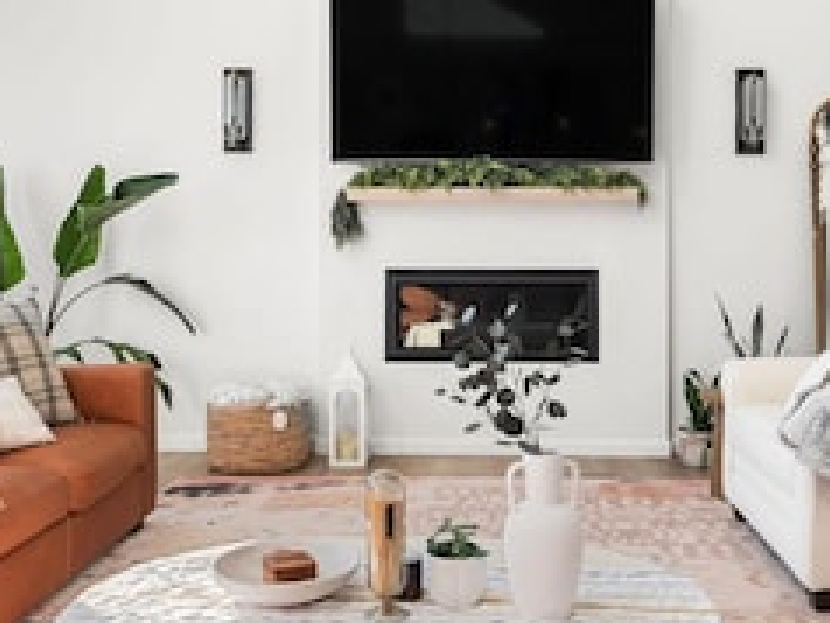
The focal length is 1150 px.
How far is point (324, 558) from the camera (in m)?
2.284
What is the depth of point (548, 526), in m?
2.074
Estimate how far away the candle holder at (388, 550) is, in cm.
213.9
